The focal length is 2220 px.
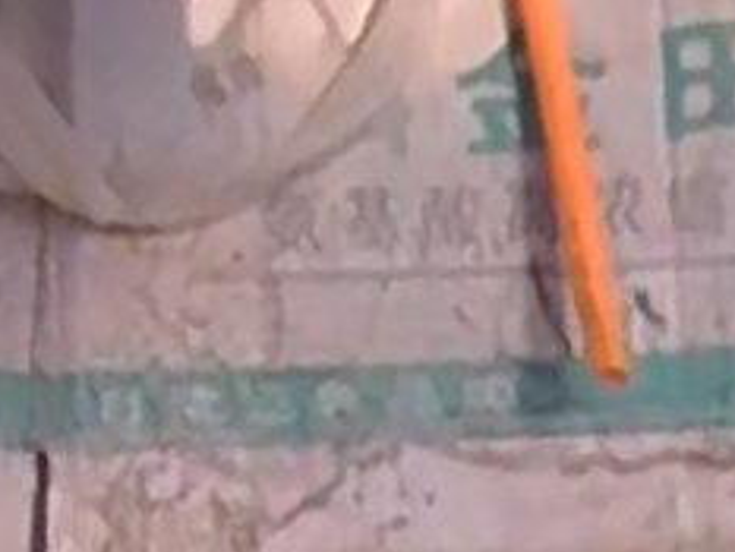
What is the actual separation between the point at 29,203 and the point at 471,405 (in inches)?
6.83

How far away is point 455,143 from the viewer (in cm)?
78.4

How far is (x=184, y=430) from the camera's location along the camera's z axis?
0.774 m

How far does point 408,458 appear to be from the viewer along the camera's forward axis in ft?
2.527

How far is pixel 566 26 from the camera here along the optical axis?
31.08 inches

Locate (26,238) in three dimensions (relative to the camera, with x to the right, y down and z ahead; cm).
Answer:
(-12.2, -1.4, 79.4)

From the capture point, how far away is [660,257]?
30.26 inches

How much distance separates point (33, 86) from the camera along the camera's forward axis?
0.785 metres

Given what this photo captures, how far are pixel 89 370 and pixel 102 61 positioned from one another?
0.110 m

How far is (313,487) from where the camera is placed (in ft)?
2.531

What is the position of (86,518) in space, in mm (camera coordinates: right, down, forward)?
(-98, 84, 769)

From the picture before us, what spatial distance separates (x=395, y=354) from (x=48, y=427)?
0.124 m

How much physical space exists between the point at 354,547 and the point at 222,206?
5.07 inches

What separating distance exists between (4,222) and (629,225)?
8.75 inches

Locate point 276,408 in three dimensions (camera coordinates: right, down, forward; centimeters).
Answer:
(-3.2, 4.6, 77.5)

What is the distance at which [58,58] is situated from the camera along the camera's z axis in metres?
0.792

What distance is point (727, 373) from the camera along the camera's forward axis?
29.95 inches
